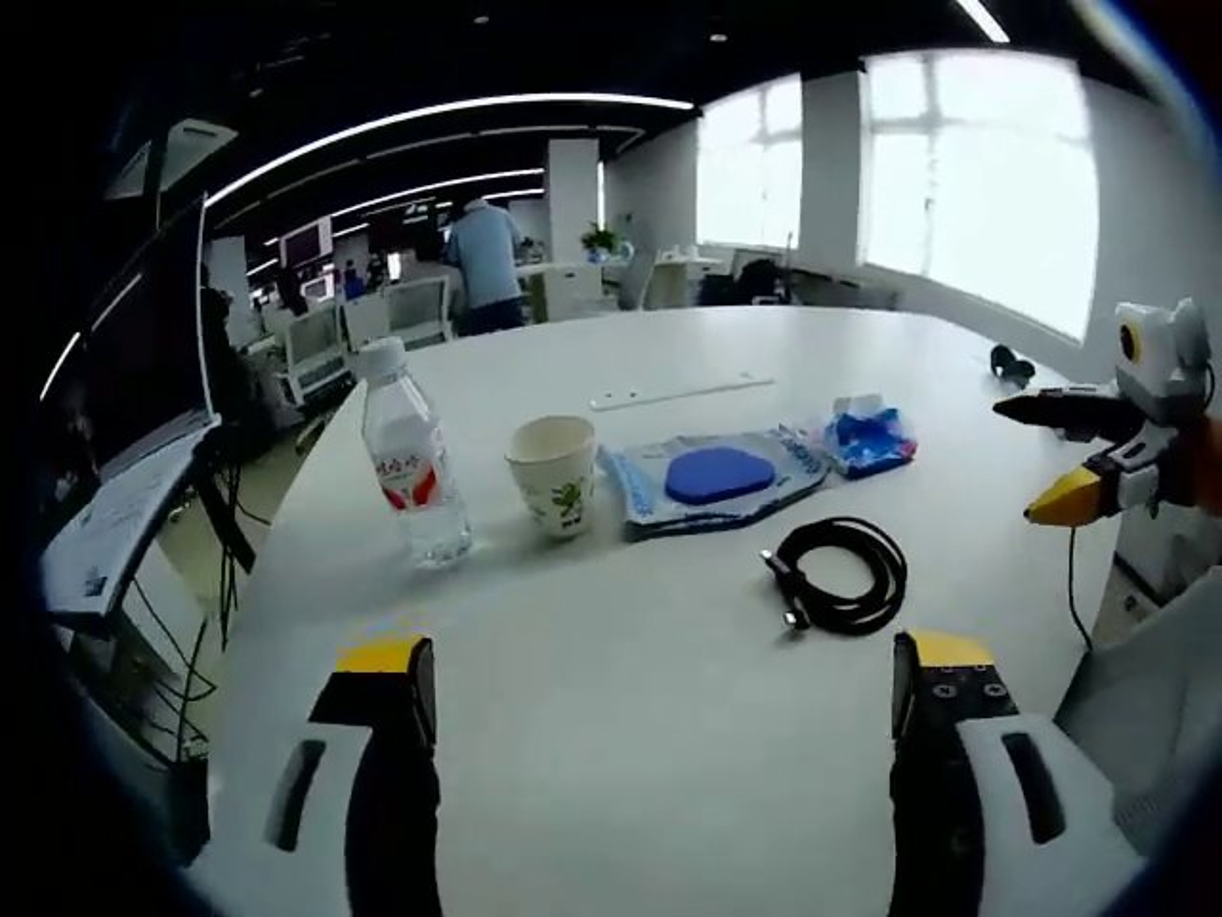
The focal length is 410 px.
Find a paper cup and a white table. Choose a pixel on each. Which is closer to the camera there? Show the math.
Paper cup: pixel (552, 474), depth ≈ 28.0 cm
White table: pixel (631, 688), depth ≈ 21.1 cm
Compare the depths: 21.1 < 28.0
Answer: white table
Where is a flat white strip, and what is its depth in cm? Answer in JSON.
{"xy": [671, 394], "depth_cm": 56.6}
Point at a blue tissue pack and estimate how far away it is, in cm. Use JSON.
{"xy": [869, 434], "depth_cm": 43.2}
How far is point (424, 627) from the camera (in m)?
0.238
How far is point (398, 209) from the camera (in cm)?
223.0
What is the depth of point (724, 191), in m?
3.483
